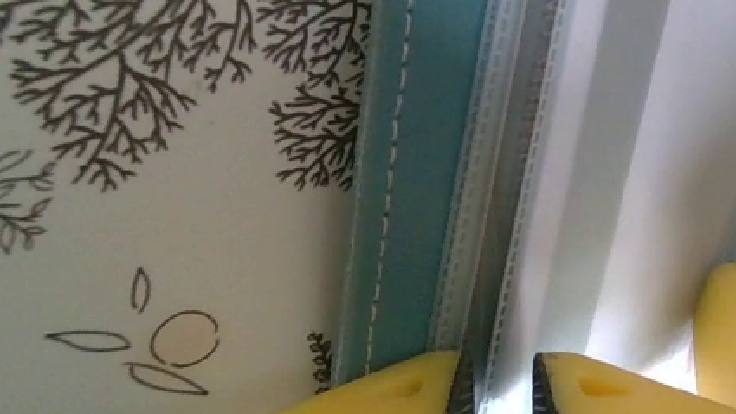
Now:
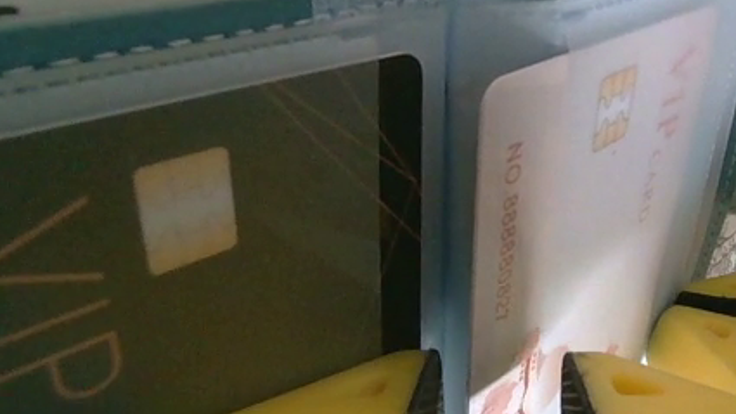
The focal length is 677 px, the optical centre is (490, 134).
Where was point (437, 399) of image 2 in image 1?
on the gripper
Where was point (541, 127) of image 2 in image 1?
moved
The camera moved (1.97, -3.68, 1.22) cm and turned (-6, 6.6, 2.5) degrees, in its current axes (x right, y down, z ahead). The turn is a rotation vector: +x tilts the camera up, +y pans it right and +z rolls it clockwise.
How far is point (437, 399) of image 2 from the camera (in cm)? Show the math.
Same point in image 1: it moves with the camera, so can't triangulate
Depth by eye ≈ 8.5 cm
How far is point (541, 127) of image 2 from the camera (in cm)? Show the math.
Same point in image 1: it moved, so can't triangulate
Depth by eye ≈ 8.0 cm
